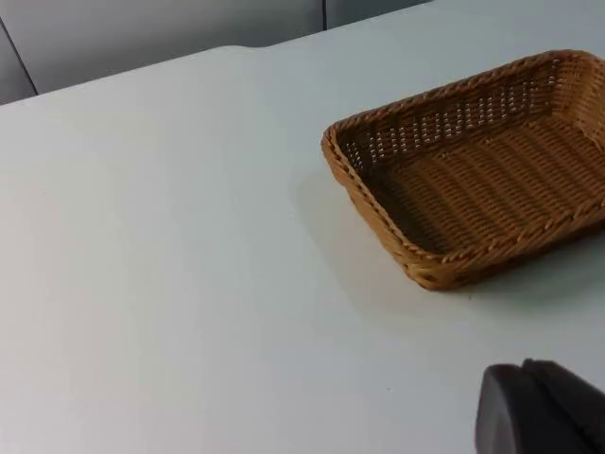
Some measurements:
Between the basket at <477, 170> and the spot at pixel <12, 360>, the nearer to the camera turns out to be the spot at pixel <12, 360>.
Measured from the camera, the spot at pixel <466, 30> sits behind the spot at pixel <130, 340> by 27 cm.
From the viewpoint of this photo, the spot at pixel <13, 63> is 73 cm away.
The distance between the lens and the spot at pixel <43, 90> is 77 cm.
